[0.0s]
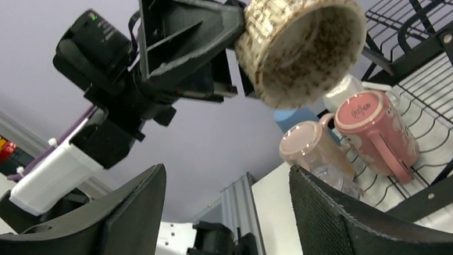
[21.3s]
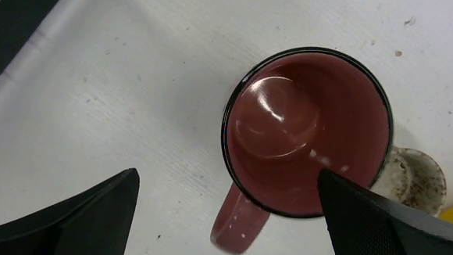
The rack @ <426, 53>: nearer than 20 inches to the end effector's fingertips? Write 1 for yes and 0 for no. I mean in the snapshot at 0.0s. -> 1
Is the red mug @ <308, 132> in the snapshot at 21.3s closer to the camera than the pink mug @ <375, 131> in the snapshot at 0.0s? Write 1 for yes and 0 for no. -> 1
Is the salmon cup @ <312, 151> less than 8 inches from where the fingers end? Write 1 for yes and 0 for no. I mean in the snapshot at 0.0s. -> 0
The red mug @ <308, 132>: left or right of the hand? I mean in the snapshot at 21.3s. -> Right.
